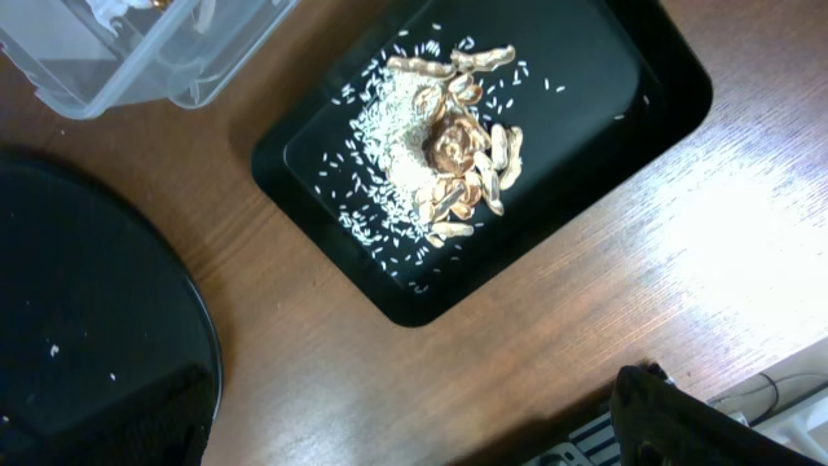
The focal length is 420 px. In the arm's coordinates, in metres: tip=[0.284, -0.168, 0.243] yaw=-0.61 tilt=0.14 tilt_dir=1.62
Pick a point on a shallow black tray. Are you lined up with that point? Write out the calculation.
Shallow black tray: pixel (602, 45)
Where the gripper would land: (440, 181)
Gap right in the picture ≈ 0.109 m
Gap up in the picture ≈ 0.096 m
Picture right, in the arm's axes = (cos(yaw), sin(yaw)) = (cos(-0.61), sin(-0.61)) = (0.820, -0.573)
Picture up, in the arm's axes = (-sin(yaw), cos(yaw)) = (0.573, 0.820)
Move = gap right × picture right + gap up × picture up = 0.109 × (0.820, -0.573) + 0.096 × (0.573, 0.820) = (0.144, 0.016) m
New position = tip + move = (0.284, -0.168) + (0.144, 0.016) = (0.428, -0.152) m
Distance to move = √(0.144² + 0.016²) = 0.145 m
Lined up (within 0.02 m)? 0.145 ≥ 0.02, so no
